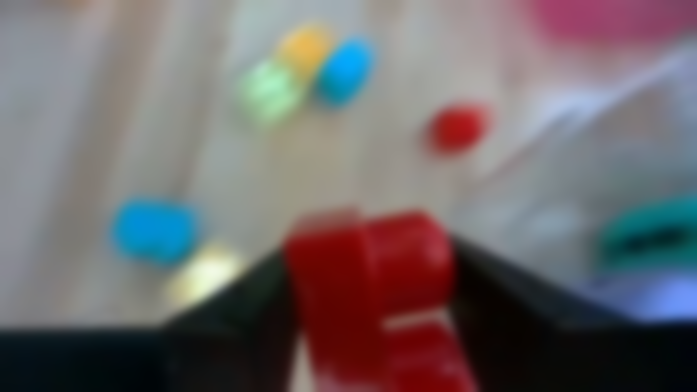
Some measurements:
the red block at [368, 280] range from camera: 8.2 cm
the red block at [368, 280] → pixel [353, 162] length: 17.2 cm
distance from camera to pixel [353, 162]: 24.8 cm
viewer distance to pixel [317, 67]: 24.1 cm
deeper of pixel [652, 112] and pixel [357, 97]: Pixel [652, 112]
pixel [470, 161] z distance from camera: 27.6 cm
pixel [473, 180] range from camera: 27.1 cm
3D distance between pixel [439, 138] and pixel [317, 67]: 9.9 cm
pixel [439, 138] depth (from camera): 25.4 cm
